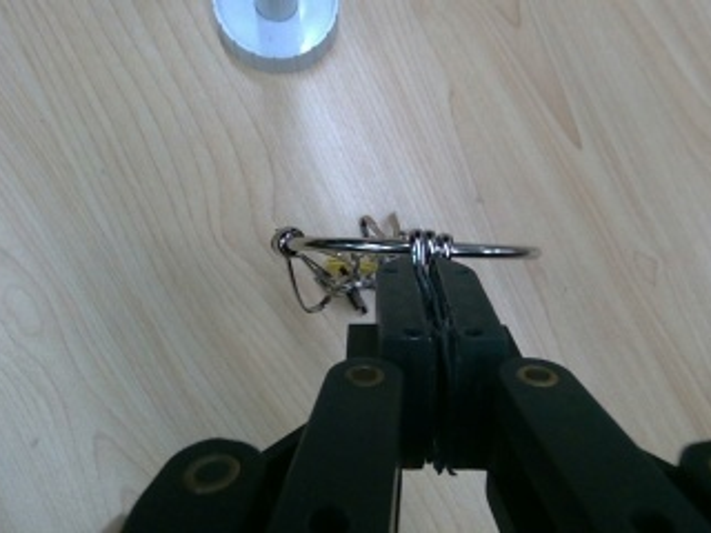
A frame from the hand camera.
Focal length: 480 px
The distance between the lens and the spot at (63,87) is 23 centimeters.
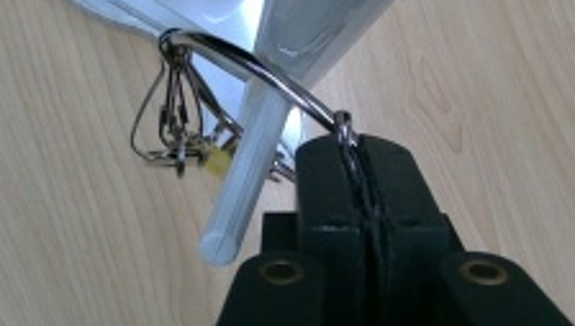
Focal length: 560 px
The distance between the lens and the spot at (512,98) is 34 centimeters.
